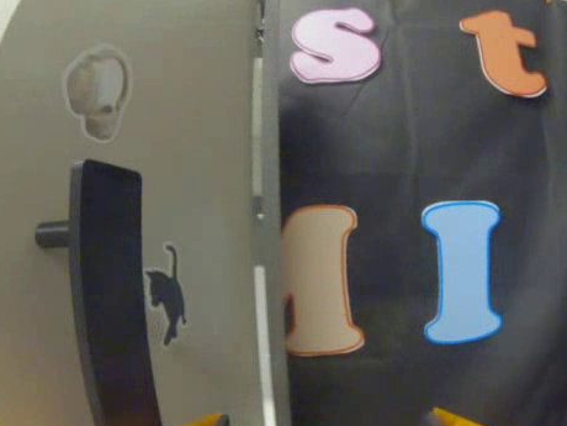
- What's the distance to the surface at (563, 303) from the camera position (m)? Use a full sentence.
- From the viewpoint of this photo, the surface at (563, 303) is 0.692 m away.
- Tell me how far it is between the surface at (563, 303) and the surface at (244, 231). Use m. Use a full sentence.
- The distance separating the surface at (563, 303) and the surface at (244, 231) is roughly 0.771 m.
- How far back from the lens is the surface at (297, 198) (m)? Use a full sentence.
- From where the picture was taken, the surface at (297, 198) is about 0.771 m away.
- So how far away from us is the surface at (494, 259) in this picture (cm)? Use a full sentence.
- The surface at (494, 259) has a depth from the camera of 71.9 cm.
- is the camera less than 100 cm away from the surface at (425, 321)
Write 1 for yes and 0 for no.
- 1
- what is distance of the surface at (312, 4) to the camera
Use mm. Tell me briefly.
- The surface at (312, 4) is at a depth of 827 mm.
